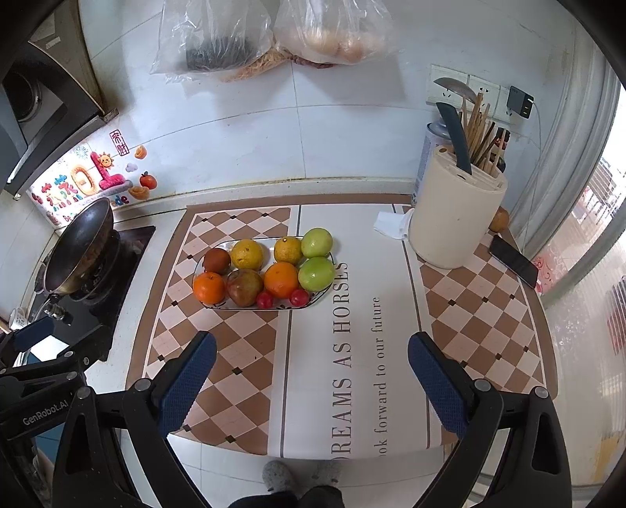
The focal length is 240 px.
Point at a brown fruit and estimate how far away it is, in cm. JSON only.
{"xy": [244, 283], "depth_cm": 38.1}
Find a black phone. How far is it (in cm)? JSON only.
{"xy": [500, 249], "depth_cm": 43.9}
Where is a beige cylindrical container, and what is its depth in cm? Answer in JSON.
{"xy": [457, 205], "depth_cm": 32.0}
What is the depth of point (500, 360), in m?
0.32
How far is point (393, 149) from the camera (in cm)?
47.6
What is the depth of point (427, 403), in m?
0.30
